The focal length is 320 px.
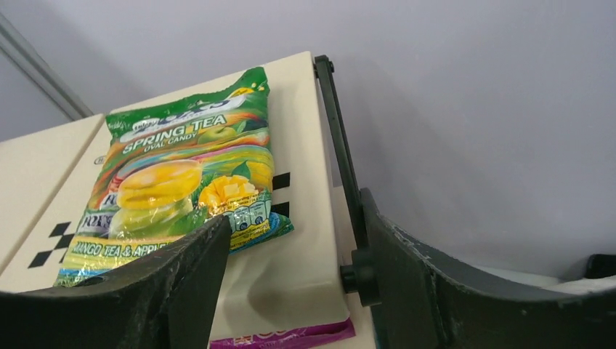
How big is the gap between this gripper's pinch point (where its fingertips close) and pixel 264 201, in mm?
21

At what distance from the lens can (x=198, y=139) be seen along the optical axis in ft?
0.62

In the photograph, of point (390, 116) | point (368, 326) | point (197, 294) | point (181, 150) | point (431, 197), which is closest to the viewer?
point (197, 294)

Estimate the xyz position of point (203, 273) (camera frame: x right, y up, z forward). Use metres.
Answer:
(-0.036, -0.033, 0.108)

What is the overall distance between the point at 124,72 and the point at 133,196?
41.0cm

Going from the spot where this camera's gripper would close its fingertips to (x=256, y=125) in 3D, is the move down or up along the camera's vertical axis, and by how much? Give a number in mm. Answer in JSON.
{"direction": "up", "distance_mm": 51}

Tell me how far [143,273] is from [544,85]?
1.246ft

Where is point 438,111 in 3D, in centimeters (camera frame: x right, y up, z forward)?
(15.4, 7.7, 37.2)

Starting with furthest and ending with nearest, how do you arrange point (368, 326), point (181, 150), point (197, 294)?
point (368, 326) → point (181, 150) → point (197, 294)

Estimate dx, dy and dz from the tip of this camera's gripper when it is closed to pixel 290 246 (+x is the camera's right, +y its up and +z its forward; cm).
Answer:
(-0.5, -1.5, 1.0)

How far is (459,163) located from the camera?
0.41 metres

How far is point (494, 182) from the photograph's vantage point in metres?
0.42

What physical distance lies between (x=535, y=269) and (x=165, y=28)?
0.68 metres

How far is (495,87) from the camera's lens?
328 millimetres

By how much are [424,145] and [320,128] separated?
0.783 feet

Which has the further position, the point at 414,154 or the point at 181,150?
the point at 414,154

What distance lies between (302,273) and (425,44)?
284mm

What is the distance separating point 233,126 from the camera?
191mm

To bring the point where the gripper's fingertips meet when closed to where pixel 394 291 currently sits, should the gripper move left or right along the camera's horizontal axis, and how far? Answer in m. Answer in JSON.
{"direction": "right", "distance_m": 0.034}

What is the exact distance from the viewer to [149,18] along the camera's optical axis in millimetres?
406

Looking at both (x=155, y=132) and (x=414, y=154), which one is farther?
(x=414, y=154)

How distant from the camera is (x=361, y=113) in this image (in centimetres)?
41.4

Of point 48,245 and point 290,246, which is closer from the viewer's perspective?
point 290,246

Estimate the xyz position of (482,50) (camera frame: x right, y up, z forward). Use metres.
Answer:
(0.173, 0.125, 0.308)

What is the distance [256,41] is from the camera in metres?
0.39

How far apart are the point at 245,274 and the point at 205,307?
0.137 ft

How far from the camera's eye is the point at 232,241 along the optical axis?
155 millimetres
